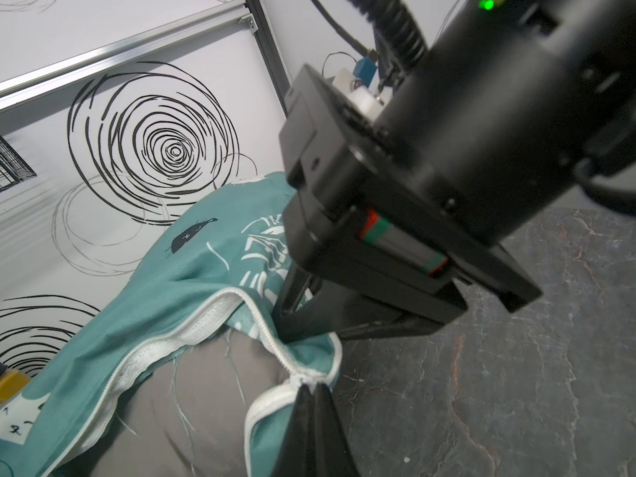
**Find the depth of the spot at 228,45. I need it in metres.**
approx. 0.597 m

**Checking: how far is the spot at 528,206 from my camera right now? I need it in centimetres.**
approx. 7.4 cm

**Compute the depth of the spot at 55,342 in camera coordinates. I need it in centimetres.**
approx. 50.0 cm

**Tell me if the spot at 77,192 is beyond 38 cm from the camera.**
yep

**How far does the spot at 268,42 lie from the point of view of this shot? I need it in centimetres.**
approx. 63.0 cm

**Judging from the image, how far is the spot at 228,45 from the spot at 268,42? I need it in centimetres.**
approx. 9.6 cm

